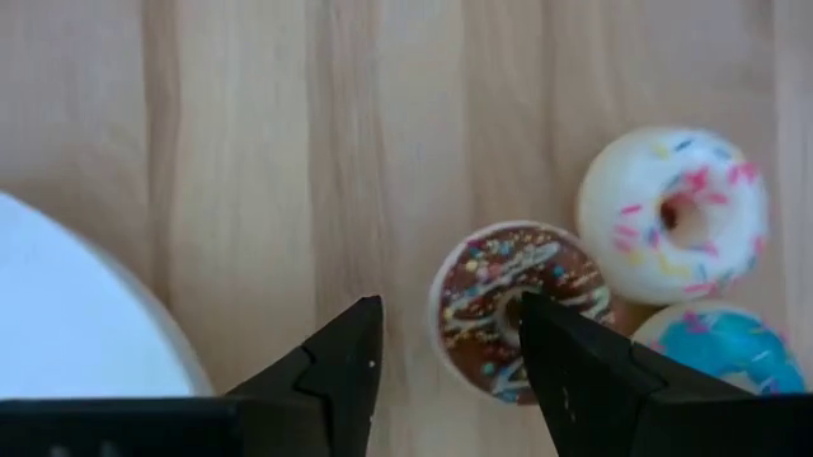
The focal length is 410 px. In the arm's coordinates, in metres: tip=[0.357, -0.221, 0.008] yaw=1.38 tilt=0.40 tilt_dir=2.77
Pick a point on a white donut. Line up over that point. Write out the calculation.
White donut: pixel (671, 212)
Where the gripper would land: (446, 303)
Offset right in the picture ≈ 0.062 m
Offset up in the picture ≈ 0.025 m
Picture right, in the arm's axes = (cos(yaw), sin(yaw)) = (cos(1.38), sin(1.38)) = (0.190, 0.982)
Picture up, in the arm's axes = (-sin(yaw), cos(yaw)) = (-0.982, 0.190)
Move = offset right · picture right + offset up · picture up = 0.062 · (0.190, 0.982) + 0.025 · (-0.982, 0.190) = (-0.013, 0.066) m
New position = tip + move = (0.357, -0.221) + (-0.013, 0.066) = (0.344, -0.155) m
Length of the move = √((-0.013)² + 0.066²) = 0.067 m
Already lined up (within 0.02 m)? 0.067 ≥ 0.02, so no
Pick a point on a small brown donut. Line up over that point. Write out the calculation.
Small brown donut: pixel (520, 309)
Where the gripper would land: (446, 303)
Offset right in the picture ≈ 0.019 m
Offset up in the picture ≈ 0.000 m
Picture right, in the arm's axes = (cos(yaw), sin(yaw)) = (cos(1.38), sin(1.38)) = (0.190, 0.982)
Picture up, in the arm's axes = (-sin(yaw), cos(yaw)) = (-0.982, 0.190)
Move = offset right · picture right + offset up · picture up = 0.019 · (0.190, 0.982) + 0.000 · (-0.982, 0.190) = (0.004, 0.019) m
New position = tip + move = (0.357, -0.221) + (0.004, 0.019) = (0.361, -0.202) m
Length of the move = √(0.004² + 0.019²) = 0.019 m
Already lined up (within 0.02 m)? 0.019 < 0.02, so yes
